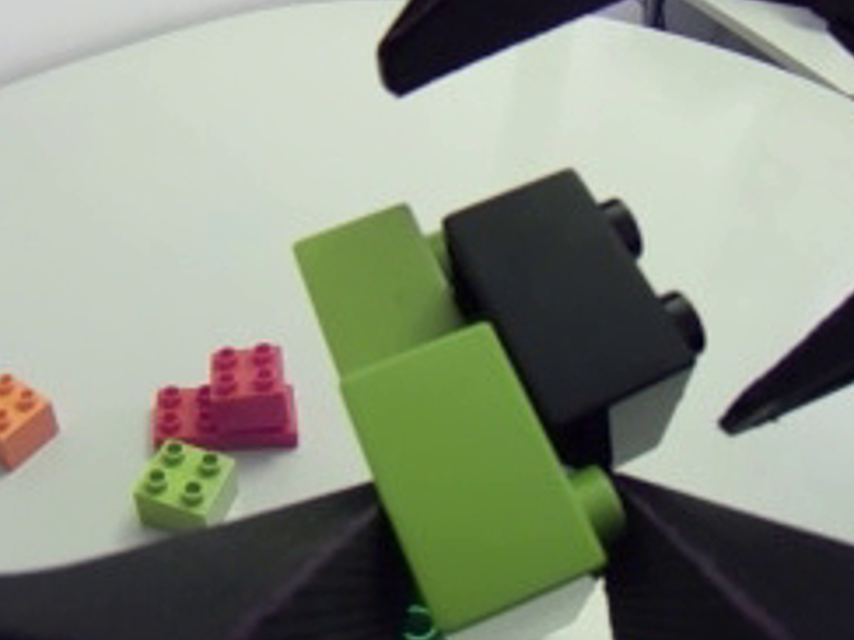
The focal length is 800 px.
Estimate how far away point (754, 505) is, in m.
0.340
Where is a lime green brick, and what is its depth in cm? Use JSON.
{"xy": [498, 519], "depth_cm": 8.5}
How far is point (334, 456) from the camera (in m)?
0.331
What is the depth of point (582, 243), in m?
0.103
